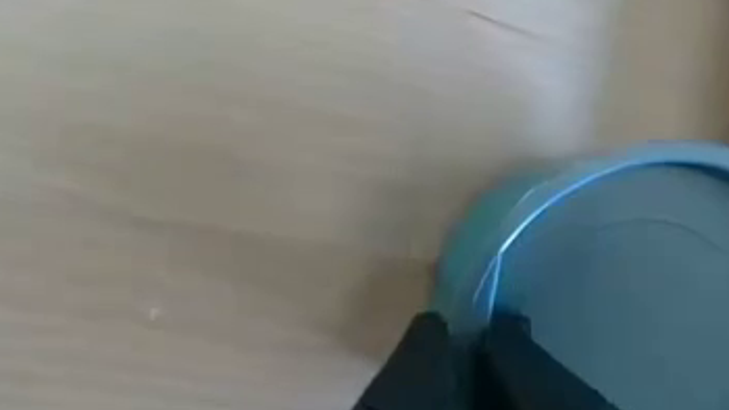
If I'm looking through this camera, how far away is the surface at (126, 234) (cm)? A rough figure will do. Spell it out.
=> eleven centimetres
What's the camera's distance to the small round grey-topped tin at (680, 302) (cm)? A rough figure will do. Spell it out.
=> eleven centimetres
Camera-to-surface at (211, 396) range (cm)? A rough figure will do. Spell it out.
=> eleven centimetres
Can you tell how far the surface at (596, 11) is from the camera (cm)? A rough figure will do. Spell it out.
=> twelve centimetres
Give me the range from the camera to the surface at (303, 296). Measure in cm. A rough figure will do. Spell it out.
=> eleven centimetres
Please compute the straight-line distance between the surface at (434, 180) and the small round grey-topped tin at (680, 302). Measure in cm. A rough figure will do. Spell it out.
=> five centimetres
Could you estimate how far the surface at (340, 163) is from the camera (cm)? A rough figure will do. Spell it out.
=> eleven centimetres
